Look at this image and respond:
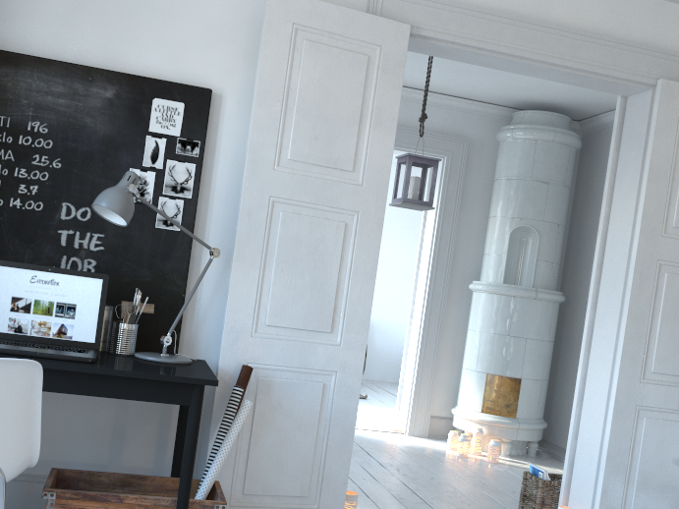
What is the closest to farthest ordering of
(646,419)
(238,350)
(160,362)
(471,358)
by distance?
1. (160,362)
2. (238,350)
3. (646,419)
4. (471,358)

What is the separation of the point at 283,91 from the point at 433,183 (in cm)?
195

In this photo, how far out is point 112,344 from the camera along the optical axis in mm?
3443

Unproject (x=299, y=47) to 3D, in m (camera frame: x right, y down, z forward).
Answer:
(-0.17, -0.88, 3.78)

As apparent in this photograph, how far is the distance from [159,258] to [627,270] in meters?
2.26

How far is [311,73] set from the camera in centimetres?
380

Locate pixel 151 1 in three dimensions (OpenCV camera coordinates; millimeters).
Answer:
(-797, -1071, 3788)

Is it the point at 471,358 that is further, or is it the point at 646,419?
the point at 471,358

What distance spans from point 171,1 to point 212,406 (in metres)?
1.74

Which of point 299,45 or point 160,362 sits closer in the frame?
point 160,362

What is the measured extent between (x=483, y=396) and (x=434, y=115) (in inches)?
91.9

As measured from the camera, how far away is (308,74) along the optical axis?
3.79m

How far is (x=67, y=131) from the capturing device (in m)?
3.65

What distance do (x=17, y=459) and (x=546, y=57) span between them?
2942 millimetres

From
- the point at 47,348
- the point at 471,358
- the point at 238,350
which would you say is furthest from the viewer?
the point at 471,358

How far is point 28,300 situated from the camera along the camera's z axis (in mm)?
3299

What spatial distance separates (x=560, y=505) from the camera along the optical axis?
178 inches

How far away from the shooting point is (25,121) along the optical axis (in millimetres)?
3614

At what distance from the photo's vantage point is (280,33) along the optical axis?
3742mm

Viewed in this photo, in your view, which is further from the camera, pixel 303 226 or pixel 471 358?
pixel 471 358

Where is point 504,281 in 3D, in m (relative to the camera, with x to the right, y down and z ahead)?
(1.31, 0.22, 6.90)

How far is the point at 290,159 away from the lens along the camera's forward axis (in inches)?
149

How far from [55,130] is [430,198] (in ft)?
8.36
